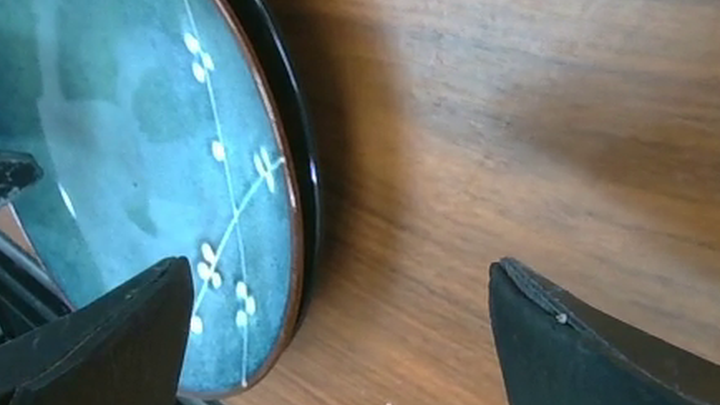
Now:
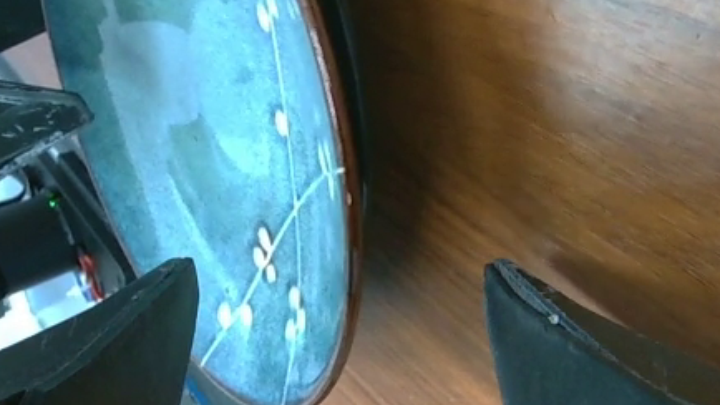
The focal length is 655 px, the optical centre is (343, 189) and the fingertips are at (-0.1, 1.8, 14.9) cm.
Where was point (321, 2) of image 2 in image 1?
[257, 49]
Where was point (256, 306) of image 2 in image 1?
[205, 313]
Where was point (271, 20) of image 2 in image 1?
[206, 73]
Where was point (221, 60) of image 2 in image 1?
[158, 112]
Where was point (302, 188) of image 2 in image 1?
[241, 197]
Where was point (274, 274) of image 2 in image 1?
[220, 279]
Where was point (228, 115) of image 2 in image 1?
[166, 156]
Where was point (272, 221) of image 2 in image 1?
[214, 234]
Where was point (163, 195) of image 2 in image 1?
[102, 243]
